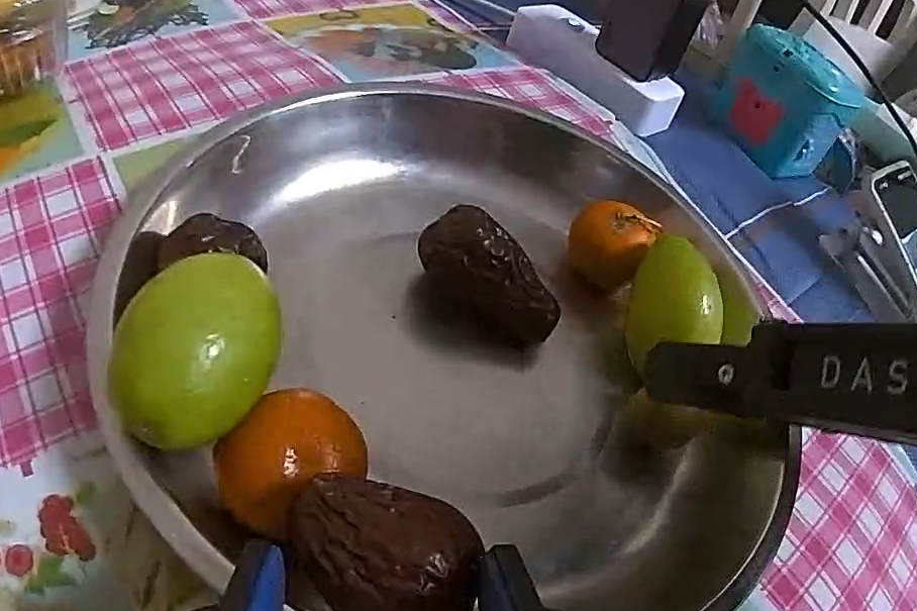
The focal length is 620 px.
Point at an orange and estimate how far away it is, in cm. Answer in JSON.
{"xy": [293, 438], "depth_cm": 14.5}
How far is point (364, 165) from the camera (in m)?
0.241
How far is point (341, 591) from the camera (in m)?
0.116
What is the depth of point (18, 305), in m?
0.189
